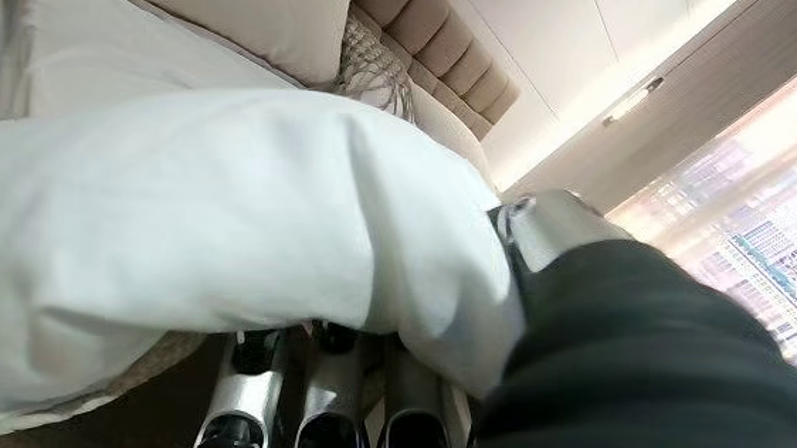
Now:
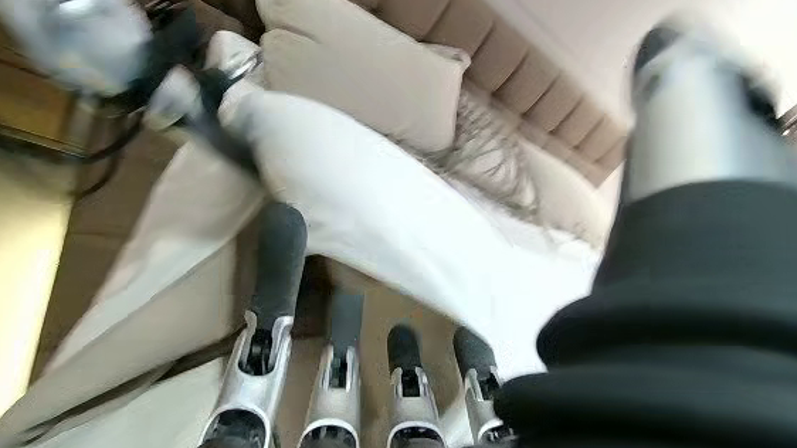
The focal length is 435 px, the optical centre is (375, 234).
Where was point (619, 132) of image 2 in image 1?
[503, 84]
